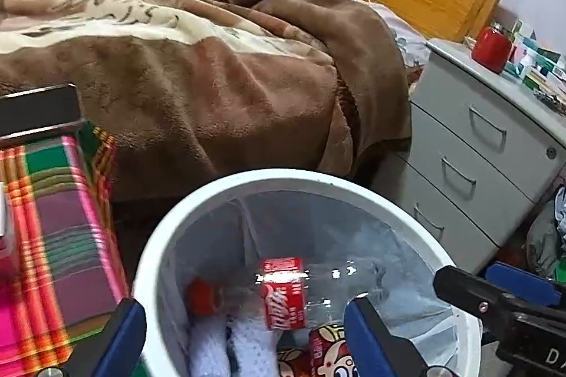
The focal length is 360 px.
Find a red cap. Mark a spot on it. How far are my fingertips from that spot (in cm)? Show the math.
Where the fingertips would meet: pixel (247, 303), depth ≈ 13.1 cm
Red cap: pixel (200, 294), depth ≈ 29.2 cm
Ahead = object depth - fingertip depth = 29.2 - 13.1 = 16.1 cm
Right of the fingertips ≈ -3.9 cm
Down from the fingertips ≈ 3.5 cm
Straight-line distance = √(ahead² + right² + down²) = √(16.1² + (-3.9)² + 3.5²) = 16.9 cm
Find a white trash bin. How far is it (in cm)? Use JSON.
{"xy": [164, 262], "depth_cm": 22.4}
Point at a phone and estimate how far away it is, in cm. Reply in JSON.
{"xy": [27, 115], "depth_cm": 29.0}
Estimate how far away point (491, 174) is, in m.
0.651
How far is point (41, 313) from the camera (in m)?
0.180
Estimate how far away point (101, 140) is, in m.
0.381
